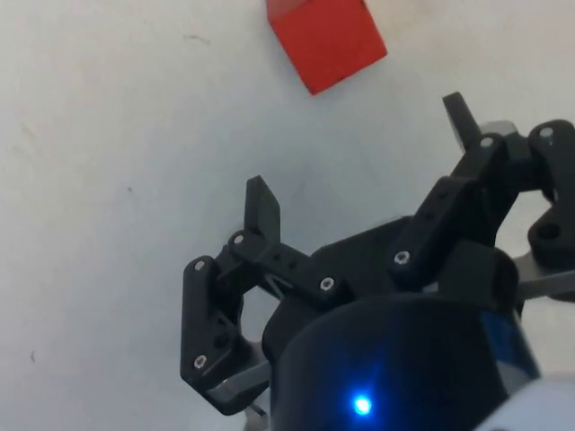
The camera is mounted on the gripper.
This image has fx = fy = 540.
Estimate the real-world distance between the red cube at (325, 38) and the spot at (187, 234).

Roughly 202 millimetres in a straight line.

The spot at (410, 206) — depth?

Depth: 431 millimetres.

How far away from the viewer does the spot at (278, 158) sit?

The depth is 394 millimetres.

